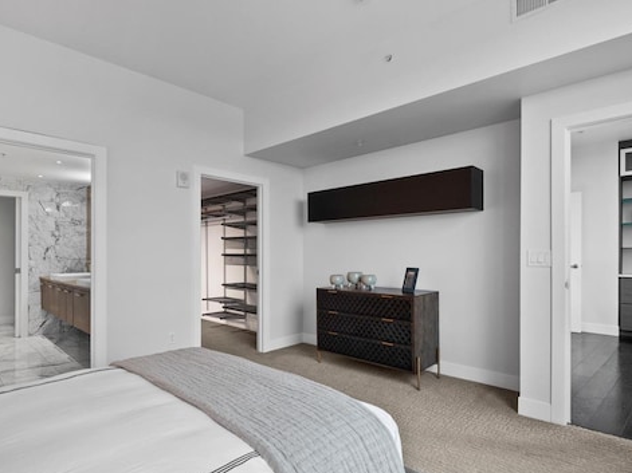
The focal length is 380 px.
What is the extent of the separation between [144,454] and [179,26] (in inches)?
111

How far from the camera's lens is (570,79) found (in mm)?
2601

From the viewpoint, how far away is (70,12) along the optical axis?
2.65 metres

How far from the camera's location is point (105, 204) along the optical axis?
3205mm

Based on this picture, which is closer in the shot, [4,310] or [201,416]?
[201,416]

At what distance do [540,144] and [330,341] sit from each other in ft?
8.43

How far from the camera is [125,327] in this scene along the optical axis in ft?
10.7

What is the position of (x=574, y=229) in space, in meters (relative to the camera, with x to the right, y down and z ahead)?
(3.67, -0.08, 5.43)

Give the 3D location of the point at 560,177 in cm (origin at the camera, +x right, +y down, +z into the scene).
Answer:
(171, -41, 270)

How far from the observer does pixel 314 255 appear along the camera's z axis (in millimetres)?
4896

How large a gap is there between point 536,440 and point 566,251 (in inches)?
50.4

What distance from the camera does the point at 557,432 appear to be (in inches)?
96.9

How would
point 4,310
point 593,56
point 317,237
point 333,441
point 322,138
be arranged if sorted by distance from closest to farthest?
1. point 333,441
2. point 593,56
3. point 322,138
4. point 317,237
5. point 4,310

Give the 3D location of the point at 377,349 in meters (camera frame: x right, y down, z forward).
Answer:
(0.58, 1.07, 3.56)

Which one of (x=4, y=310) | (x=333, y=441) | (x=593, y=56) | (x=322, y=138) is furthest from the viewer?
(x=4, y=310)

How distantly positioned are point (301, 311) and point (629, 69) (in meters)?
3.92

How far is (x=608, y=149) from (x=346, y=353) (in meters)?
4.57

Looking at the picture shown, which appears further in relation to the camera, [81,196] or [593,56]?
[81,196]

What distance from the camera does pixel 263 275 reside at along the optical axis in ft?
14.9

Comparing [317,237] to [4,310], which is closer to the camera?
[317,237]

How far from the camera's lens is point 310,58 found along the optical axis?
3345mm

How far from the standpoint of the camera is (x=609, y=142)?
523cm

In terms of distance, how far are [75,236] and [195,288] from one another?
11.3 feet
